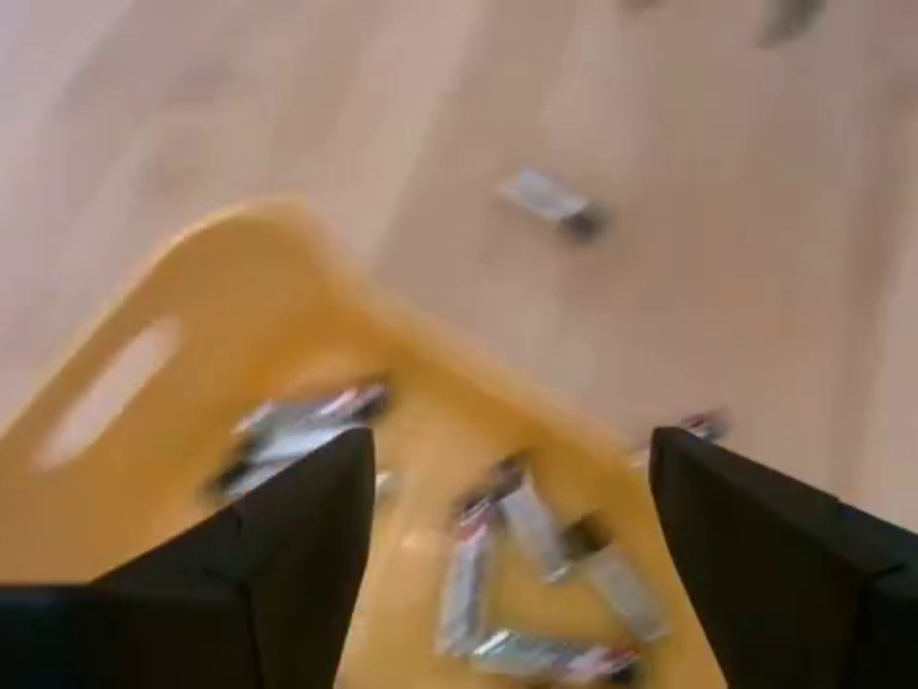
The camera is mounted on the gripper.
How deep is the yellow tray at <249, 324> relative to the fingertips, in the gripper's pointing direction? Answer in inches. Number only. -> 4.5
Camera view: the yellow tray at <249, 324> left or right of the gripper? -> left
